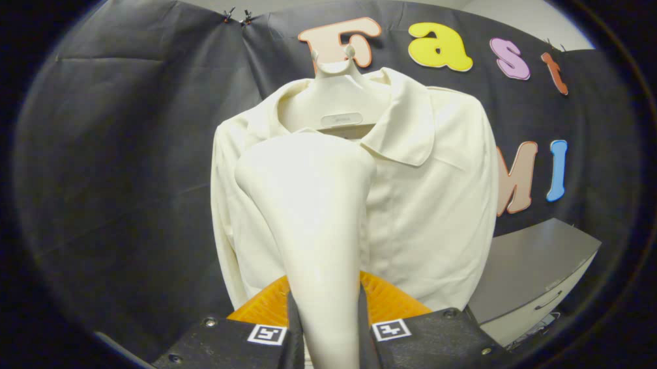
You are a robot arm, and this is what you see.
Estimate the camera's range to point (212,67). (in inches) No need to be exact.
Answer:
Point (212,67) has a depth from the camera of 18 inches.
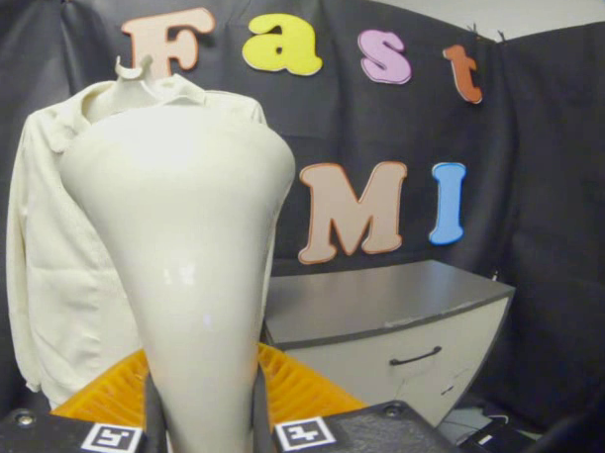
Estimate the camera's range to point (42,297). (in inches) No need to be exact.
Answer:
Point (42,297) has a depth from the camera of 13 inches.
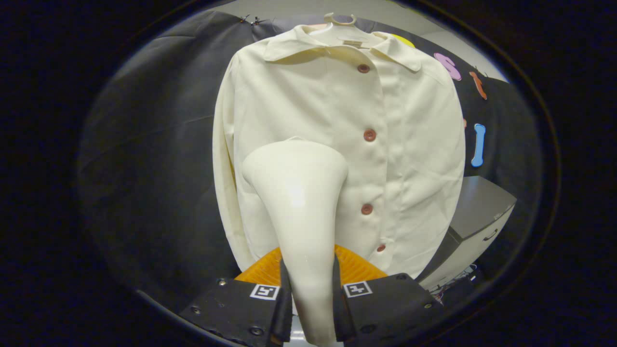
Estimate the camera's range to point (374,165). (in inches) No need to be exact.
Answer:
Point (374,165) has a depth from the camera of 7 inches.
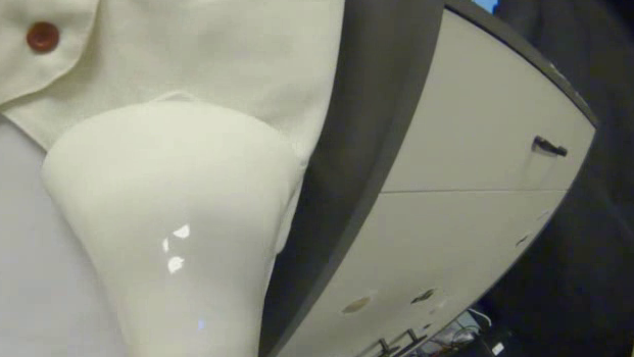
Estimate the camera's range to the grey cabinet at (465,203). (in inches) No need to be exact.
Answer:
The grey cabinet at (465,203) has a depth from the camera of 10 inches.
